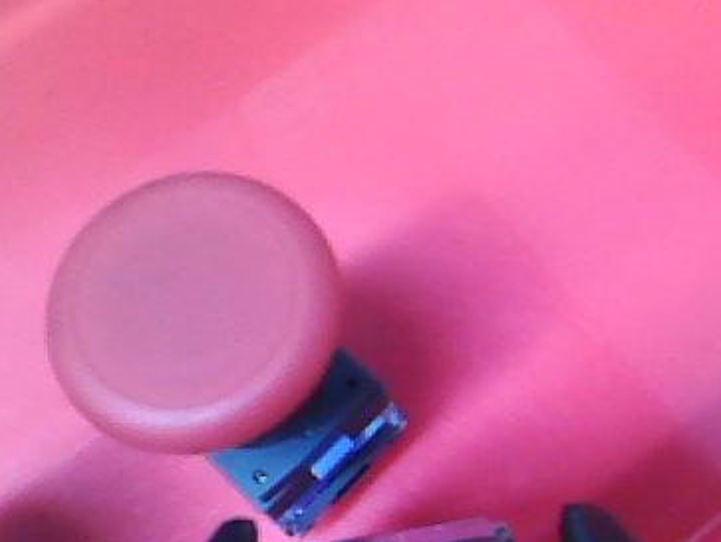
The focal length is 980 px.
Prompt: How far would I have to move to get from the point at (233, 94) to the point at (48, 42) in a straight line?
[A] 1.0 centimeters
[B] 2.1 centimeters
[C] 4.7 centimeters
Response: C

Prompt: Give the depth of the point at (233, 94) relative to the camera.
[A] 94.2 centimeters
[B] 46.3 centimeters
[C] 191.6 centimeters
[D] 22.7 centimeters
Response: D

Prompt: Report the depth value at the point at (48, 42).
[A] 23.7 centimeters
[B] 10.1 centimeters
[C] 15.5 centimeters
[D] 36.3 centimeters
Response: A

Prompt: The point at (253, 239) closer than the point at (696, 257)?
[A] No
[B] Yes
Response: B

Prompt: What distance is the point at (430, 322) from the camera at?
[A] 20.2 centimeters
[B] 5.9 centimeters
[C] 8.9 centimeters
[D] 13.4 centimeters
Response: A

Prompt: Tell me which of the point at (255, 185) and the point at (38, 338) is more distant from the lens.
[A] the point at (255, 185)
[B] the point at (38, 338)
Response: B

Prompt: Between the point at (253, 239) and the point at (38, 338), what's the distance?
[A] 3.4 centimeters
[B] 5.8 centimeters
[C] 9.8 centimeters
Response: C

